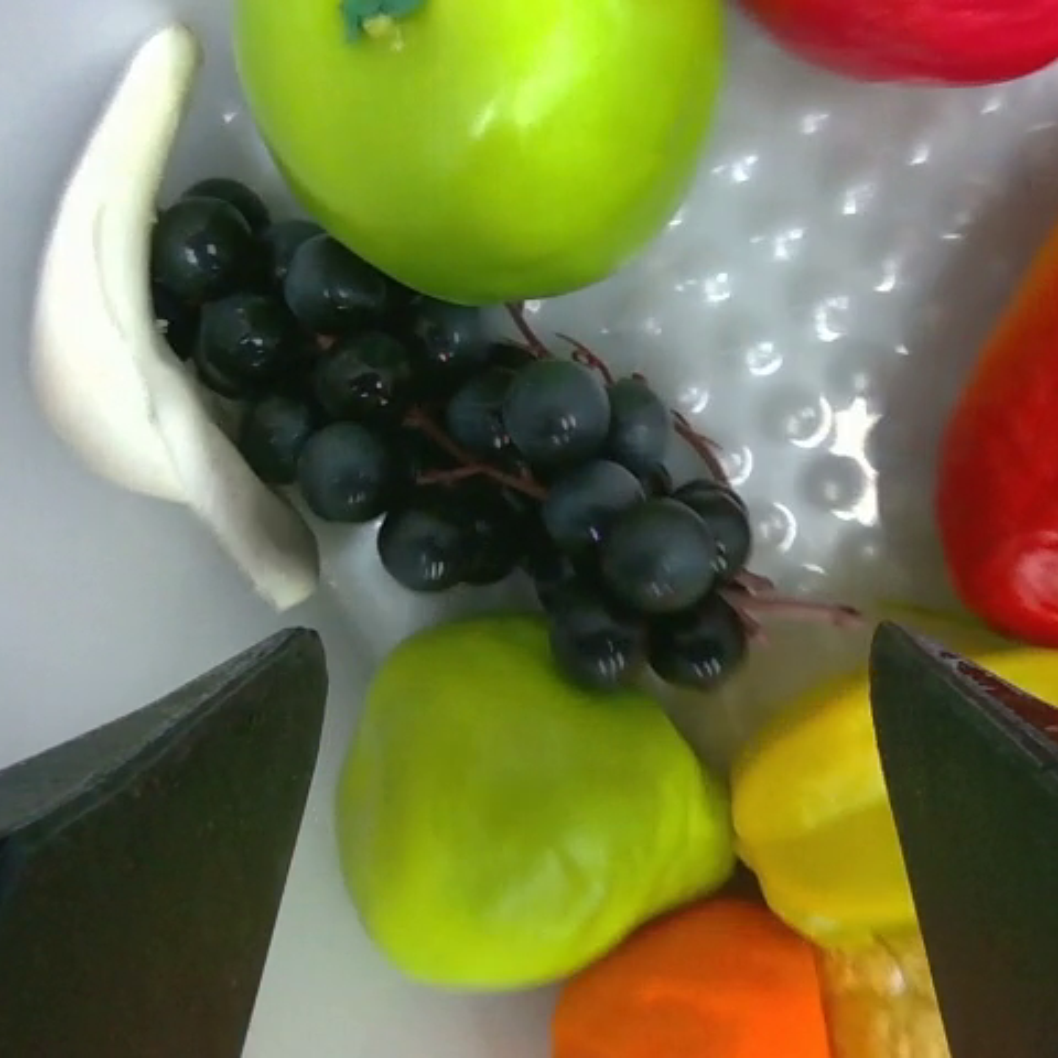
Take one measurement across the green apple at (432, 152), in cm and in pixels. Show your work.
Real size ≈ 6.6 cm
Opposite edges: (272, 152), (699, 152)
Size in pixels = 699 − 272 = 427 px
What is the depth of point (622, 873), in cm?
17.0
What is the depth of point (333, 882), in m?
0.180
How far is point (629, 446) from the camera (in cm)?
17.1
